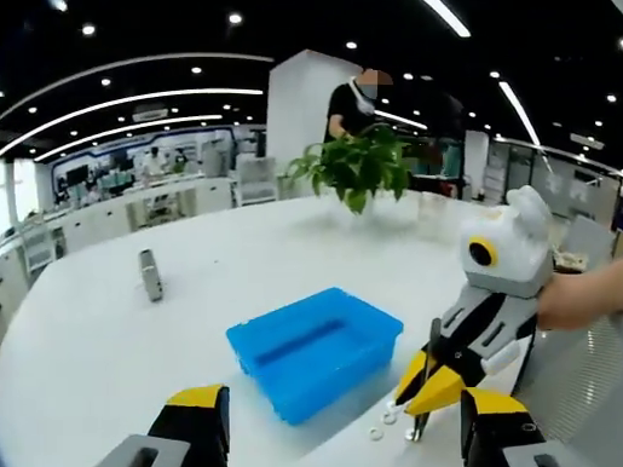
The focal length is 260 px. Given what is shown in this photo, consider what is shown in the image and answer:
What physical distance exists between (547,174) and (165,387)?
19.964 ft

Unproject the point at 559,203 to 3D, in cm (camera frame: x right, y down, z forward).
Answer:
(494.3, -85.2, 334.6)

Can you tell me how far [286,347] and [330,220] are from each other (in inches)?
25.32

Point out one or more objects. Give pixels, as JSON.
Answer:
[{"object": "bare forearm", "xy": [600, 290]}]

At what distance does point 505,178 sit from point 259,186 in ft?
16.606

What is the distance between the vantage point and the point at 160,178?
4.220m

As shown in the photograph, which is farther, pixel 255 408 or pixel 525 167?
pixel 525 167

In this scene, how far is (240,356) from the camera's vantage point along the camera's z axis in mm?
220

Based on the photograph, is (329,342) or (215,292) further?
(215,292)

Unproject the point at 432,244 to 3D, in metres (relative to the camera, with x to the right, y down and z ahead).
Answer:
(0.340, 0.027, 0.665)

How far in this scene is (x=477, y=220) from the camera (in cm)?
16.6

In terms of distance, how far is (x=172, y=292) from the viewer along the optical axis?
0.436 metres

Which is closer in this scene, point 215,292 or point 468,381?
point 468,381

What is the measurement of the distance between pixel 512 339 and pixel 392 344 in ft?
0.497

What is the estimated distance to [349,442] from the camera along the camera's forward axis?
0.556 ft

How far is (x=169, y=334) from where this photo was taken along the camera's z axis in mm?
318

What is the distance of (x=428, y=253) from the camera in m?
0.604

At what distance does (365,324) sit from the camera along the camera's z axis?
0.987 feet
